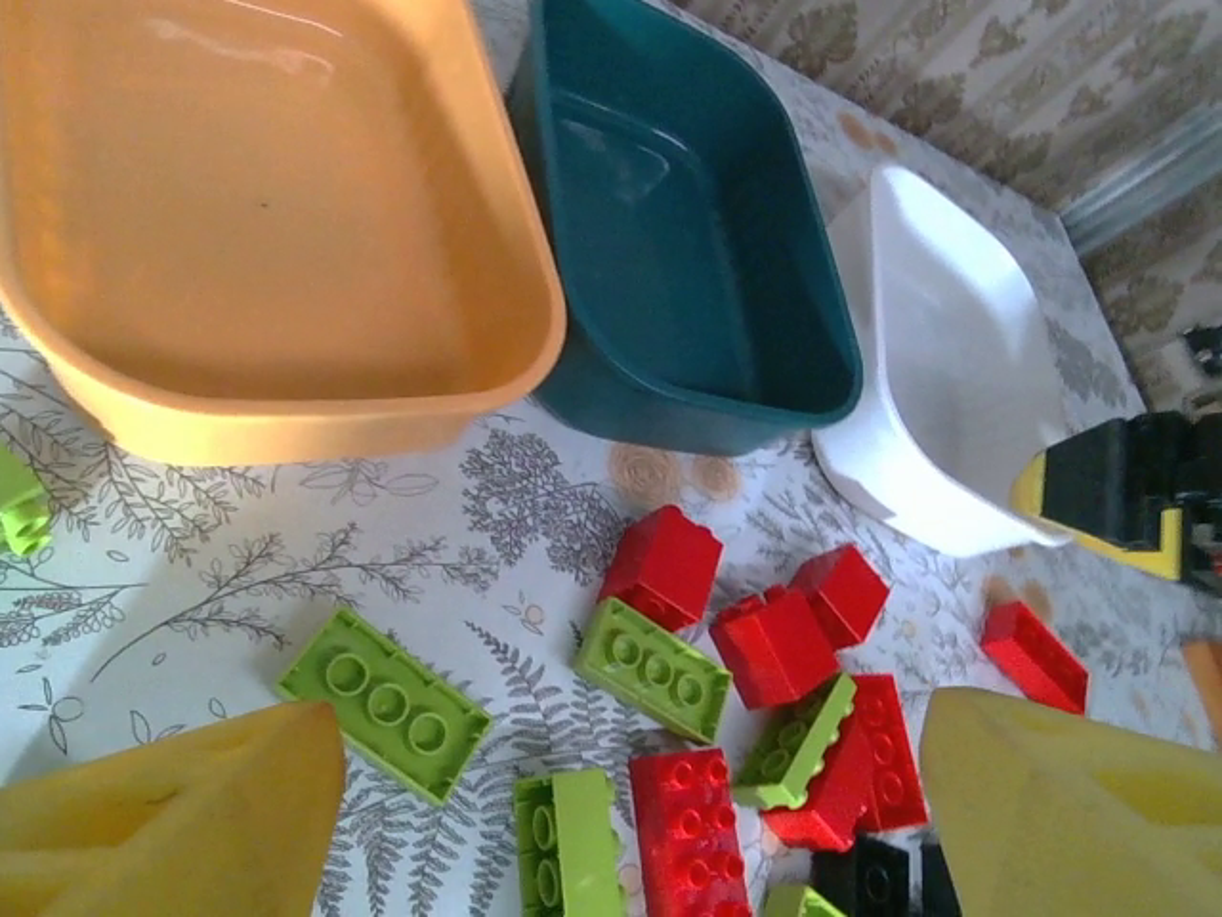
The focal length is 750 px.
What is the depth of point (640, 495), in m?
0.338
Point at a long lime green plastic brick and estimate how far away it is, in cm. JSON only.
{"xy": [401, 715], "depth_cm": 23.4}
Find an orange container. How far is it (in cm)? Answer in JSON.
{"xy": [273, 243], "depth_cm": 28.8}
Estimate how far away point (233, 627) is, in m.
0.231
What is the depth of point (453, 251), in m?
0.320
